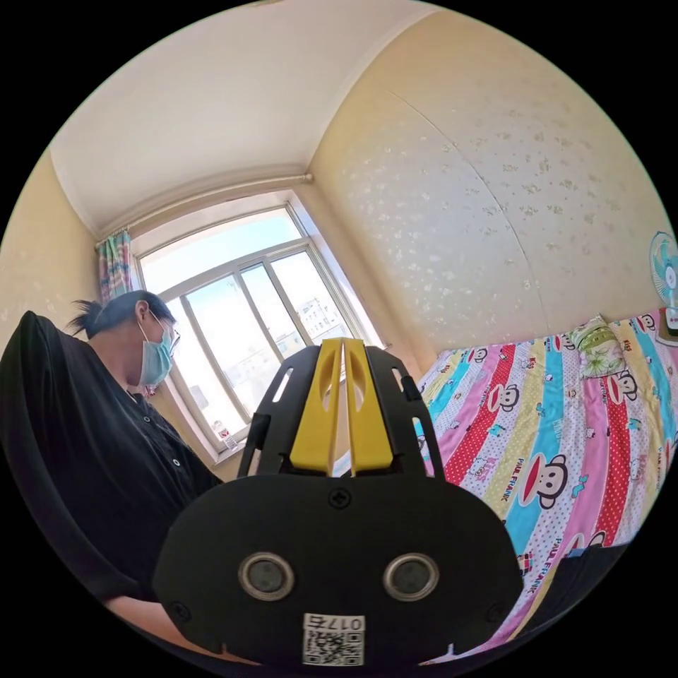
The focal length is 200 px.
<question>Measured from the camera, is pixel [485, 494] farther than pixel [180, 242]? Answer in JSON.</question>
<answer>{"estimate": false}</answer>
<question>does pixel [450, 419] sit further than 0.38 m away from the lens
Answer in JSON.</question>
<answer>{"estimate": true}</answer>
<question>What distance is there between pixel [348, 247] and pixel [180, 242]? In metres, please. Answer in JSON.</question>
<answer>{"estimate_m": 1.71}</answer>
